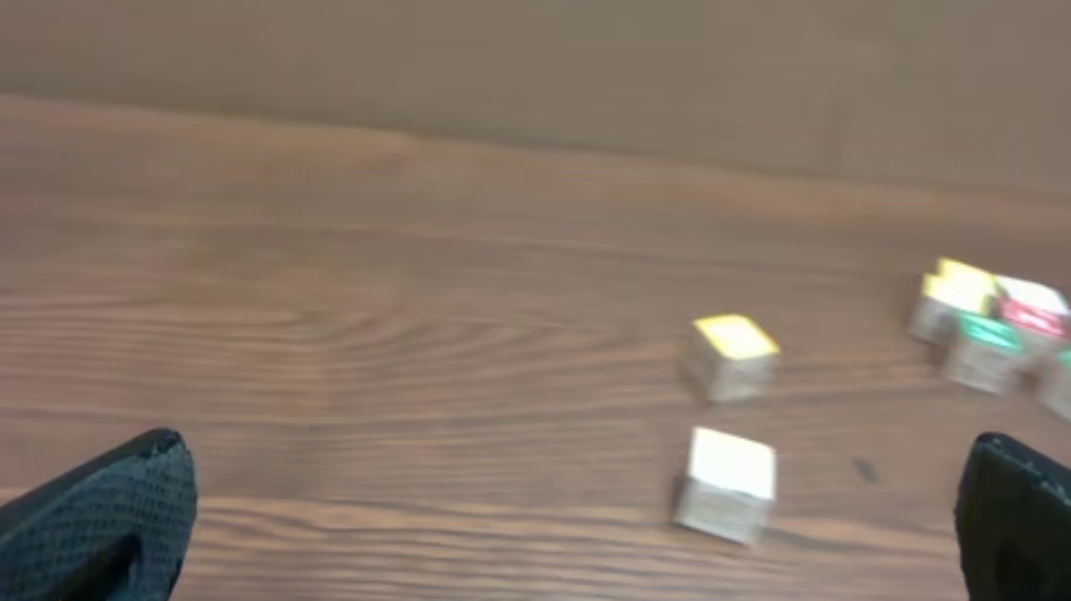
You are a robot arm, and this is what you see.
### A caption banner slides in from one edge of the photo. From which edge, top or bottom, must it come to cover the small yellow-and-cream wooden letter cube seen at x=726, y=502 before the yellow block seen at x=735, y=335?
bottom

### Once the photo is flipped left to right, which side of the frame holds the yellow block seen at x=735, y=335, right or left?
left

